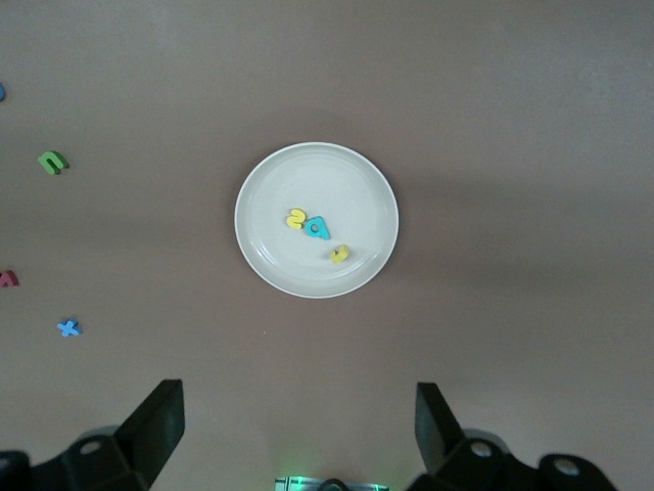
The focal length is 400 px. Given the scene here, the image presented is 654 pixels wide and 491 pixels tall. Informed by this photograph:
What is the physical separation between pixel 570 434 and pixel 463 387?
0.21 meters

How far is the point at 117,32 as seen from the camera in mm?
430

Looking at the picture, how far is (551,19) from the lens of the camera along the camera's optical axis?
42.2 cm

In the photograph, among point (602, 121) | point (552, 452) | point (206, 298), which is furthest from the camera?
point (552, 452)

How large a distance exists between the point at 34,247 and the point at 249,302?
29.4 centimetres

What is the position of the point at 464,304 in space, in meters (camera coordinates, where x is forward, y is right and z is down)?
(0.547, 0.187, 0.079)

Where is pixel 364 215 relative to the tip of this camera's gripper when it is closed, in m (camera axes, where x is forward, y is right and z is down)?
(0.332, 0.054, -0.099)

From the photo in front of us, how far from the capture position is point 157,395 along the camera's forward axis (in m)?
0.13

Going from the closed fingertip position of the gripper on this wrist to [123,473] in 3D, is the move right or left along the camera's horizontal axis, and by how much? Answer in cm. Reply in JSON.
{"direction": "left", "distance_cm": 4.0}

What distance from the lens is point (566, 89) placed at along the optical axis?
44.6 cm

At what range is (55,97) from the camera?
45.4 centimetres

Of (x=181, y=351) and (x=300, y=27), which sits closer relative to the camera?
(x=300, y=27)

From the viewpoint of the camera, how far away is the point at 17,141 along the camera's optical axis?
47.2cm

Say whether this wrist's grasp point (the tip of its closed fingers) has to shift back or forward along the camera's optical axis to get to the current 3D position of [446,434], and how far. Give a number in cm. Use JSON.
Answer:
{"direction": "back", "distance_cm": 5.0}

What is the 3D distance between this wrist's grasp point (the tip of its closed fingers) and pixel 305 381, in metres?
0.46

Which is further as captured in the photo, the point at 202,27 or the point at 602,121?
the point at 602,121

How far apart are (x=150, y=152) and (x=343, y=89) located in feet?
0.80

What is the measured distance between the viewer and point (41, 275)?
1.765ft

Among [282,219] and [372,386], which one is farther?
[372,386]

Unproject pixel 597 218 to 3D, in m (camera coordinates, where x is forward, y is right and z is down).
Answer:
(0.501, 0.342, -0.037)

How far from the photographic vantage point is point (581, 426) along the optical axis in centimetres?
62.4

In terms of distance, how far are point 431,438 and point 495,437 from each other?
61.3cm

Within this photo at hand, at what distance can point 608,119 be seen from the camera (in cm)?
45.8

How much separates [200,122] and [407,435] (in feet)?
1.82

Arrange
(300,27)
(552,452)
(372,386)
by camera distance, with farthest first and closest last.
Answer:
(552,452)
(372,386)
(300,27)

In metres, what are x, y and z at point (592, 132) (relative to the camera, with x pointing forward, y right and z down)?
(0.463, 0.311, -0.136)

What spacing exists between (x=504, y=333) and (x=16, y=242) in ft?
2.23
